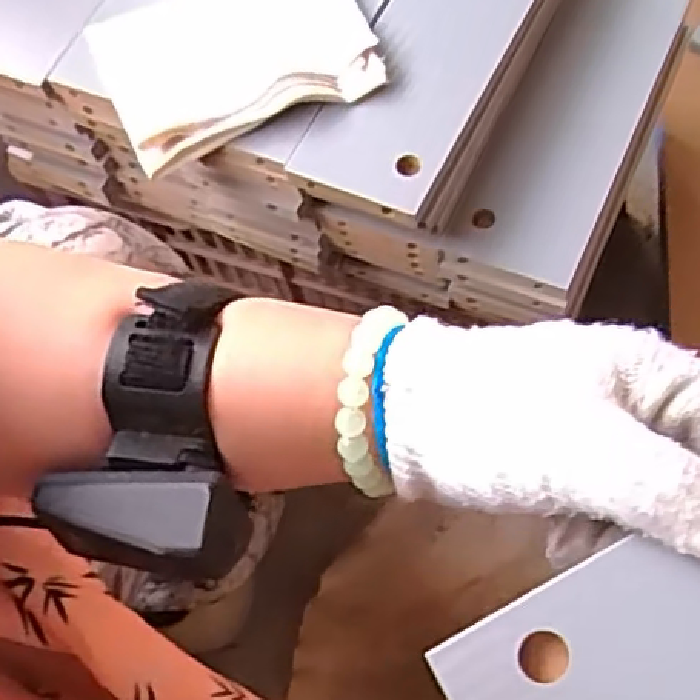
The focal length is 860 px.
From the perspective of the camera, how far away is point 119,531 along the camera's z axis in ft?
0.925

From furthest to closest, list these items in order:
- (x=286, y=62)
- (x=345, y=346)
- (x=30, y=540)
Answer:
1. (x=286, y=62)
2. (x=30, y=540)
3. (x=345, y=346)

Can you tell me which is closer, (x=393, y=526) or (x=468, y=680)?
(x=468, y=680)

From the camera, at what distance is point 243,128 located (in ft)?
1.673

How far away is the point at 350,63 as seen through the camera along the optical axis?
0.528 metres

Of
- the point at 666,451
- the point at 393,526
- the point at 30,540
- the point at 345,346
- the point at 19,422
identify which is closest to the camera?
the point at 666,451

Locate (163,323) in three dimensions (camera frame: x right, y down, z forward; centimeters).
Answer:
(-6.0, -0.8, 29.6)

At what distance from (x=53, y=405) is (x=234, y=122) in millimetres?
267

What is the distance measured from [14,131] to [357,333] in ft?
1.482

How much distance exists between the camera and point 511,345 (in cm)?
27.2

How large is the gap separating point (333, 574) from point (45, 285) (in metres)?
0.495

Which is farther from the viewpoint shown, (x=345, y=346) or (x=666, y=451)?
(x=345, y=346)

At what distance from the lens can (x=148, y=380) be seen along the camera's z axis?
0.947 ft

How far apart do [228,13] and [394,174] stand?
0.156 meters

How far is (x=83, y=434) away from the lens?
0.308 meters

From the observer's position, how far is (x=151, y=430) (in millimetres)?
300

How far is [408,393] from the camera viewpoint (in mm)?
269

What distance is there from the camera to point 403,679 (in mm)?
722

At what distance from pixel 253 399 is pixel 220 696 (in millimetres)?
151

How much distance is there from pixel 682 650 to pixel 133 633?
231mm

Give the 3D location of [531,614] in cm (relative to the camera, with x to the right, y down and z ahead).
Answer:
(5.2, 7.5, 23.7)

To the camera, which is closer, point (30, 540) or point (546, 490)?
point (546, 490)

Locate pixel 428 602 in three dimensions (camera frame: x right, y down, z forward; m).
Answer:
(0.067, 0.219, 0.731)
